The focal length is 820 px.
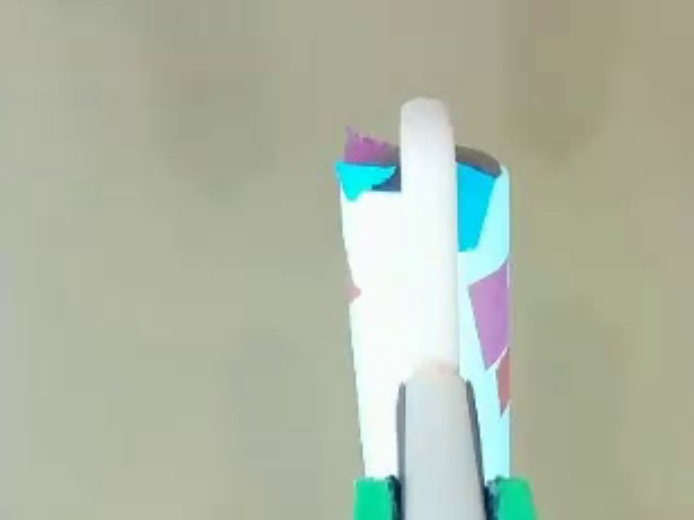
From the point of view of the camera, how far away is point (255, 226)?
1.410 feet

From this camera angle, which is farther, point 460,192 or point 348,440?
point 348,440

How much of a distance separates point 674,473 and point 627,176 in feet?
0.586

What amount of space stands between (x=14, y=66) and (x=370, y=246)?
0.314 m

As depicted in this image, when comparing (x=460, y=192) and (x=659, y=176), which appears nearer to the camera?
(x=460, y=192)

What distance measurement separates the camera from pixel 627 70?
37.1 centimetres

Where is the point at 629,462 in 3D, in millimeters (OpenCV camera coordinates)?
(159, 114, 435)

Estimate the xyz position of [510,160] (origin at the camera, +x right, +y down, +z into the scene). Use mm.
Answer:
(79, -49, 396)

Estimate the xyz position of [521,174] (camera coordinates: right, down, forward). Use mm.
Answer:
(85, -43, 396)

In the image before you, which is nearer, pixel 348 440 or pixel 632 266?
pixel 632 266

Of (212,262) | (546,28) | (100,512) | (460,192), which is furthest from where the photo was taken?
(100,512)

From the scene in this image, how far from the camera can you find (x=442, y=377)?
17.0 cm

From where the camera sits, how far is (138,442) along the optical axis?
48.5 centimetres

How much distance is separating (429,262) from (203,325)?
28.7 cm

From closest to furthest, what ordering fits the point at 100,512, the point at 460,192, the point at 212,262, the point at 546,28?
the point at 460,192, the point at 546,28, the point at 212,262, the point at 100,512

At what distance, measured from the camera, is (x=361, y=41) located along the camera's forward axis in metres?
0.392

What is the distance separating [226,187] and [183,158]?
2.8 centimetres

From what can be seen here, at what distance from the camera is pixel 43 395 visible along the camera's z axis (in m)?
0.488

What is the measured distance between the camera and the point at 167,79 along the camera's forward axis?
0.415m

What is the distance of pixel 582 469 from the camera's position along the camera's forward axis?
0.441m

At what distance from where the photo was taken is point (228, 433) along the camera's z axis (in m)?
0.472

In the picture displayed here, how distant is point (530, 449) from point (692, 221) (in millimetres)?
156
